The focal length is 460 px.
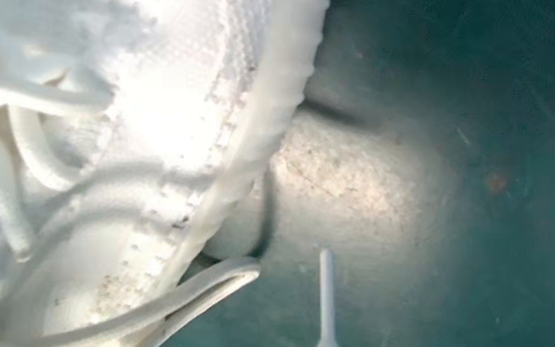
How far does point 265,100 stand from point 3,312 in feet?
0.246

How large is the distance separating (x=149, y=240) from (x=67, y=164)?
0.102ft

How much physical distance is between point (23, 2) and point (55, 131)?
2.6 cm

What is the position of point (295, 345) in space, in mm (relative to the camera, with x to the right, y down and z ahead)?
(8, 61, 181)

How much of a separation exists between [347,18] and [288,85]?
0.079 ft

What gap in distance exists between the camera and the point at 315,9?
0.105 metres

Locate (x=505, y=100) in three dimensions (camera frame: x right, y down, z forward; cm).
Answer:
(6.1, -1.9, 11.6)

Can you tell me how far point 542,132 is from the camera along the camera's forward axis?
118 millimetres

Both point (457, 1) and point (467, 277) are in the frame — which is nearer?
point (457, 1)

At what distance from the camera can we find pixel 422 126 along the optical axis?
0.413 feet

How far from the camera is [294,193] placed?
147mm

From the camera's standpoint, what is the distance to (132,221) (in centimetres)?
12.5

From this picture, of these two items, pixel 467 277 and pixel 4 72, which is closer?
pixel 4 72

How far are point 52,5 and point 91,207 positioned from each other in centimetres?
4.5

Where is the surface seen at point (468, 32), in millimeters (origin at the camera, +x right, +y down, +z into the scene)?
(49, -34, 111)

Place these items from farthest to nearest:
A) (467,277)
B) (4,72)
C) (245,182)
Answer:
(467,277) > (245,182) > (4,72)

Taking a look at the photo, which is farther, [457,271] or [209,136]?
[457,271]

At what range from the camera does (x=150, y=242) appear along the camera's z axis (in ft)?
0.422

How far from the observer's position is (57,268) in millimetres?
124

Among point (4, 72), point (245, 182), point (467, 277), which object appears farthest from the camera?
point (467, 277)

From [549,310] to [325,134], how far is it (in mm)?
93

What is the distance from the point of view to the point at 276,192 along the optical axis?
14.8 centimetres

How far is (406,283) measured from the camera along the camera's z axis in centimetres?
15.4
